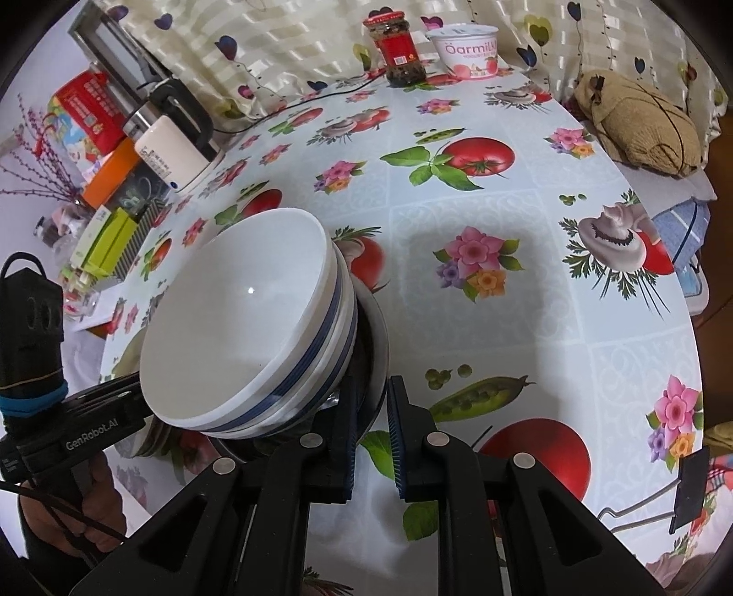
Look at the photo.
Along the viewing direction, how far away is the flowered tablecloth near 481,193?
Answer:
It's about 195mm away.
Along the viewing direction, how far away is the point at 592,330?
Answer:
It's about 124mm away.
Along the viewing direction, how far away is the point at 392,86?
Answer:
It's about 362mm away.
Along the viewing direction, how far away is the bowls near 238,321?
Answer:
It's about 153mm away.
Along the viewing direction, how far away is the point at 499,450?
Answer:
It's about 121mm away.
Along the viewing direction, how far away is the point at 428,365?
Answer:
It's about 156mm away.
